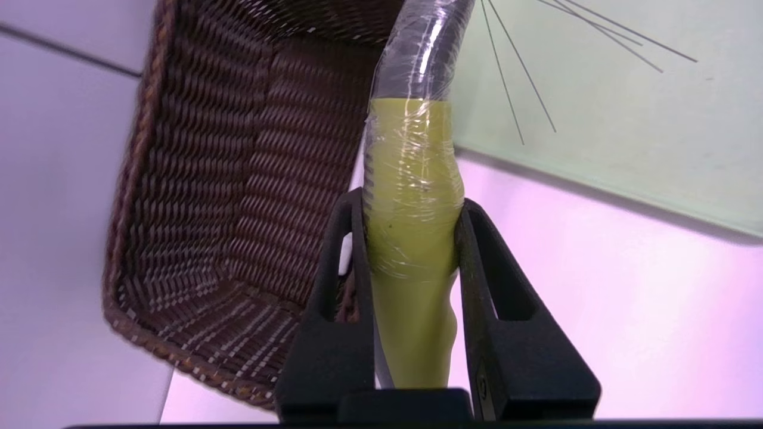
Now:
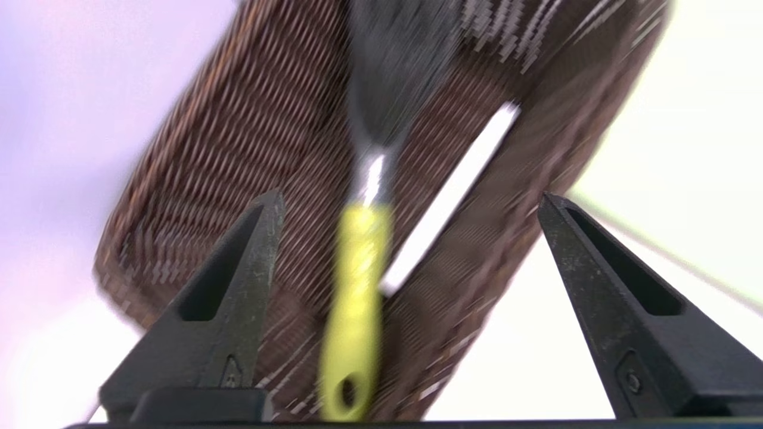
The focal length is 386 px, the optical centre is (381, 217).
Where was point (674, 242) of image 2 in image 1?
[567, 163]
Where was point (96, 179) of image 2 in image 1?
[81, 253]
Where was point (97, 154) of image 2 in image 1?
[73, 235]
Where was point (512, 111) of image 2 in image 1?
hidden
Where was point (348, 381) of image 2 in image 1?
hidden
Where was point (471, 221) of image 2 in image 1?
hidden
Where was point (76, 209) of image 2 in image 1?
[76, 279]
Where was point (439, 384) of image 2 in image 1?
hidden
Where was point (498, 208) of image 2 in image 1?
hidden
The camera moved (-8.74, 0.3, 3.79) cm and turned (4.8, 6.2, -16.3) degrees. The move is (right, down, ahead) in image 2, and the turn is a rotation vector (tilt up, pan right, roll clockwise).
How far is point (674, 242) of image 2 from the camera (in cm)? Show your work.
Same point in image 1: (567, 163)
Lens distortion: small
Without the rotation = (567, 163) rotated by (-4.8, -6.2, 16.3) degrees = (521, 243)
Parallax in x = 521 - 674 = -153 px
Pixels from centre = 521 - 381 = 140 px
Depth = (focal length * move right - pixels from centre * move ahead) / parallax = (386 * (-8.74) - 140 * 3.79) / (-153) = (-3373.64 - 530.6) / (-153) = -3904.24 / (-153) = 25.5 cm
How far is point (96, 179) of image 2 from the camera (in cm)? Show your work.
Same point in image 1: (81, 253)
Lens distortion: small
Without the rotation = (81, 253) rotated by (-4.8, -6.2, 16.3) degrees = (5, 190)
Parallax in x = 5 - 96 = -91 px
Pixels from centre = 5 - 381 = -376 px
Depth = (focal length * move right - pixels from centre * move ahead) / parallax = (386 * (-8.74) - (-376) * 3.79) / (-91) = (-3373.64 - (-1425.04)) / (-91) = -1948.6 / (-91) = 21.4 cm
